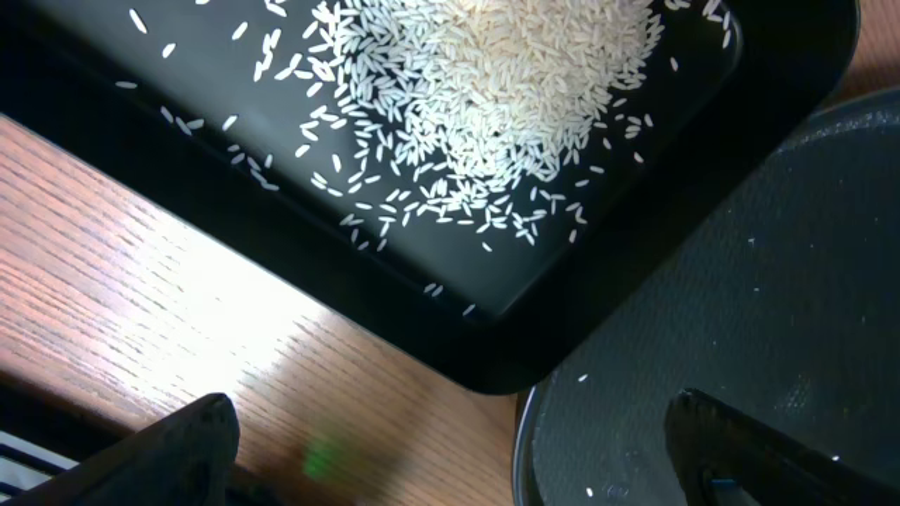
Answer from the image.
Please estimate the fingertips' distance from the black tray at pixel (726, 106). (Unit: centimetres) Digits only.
17.2
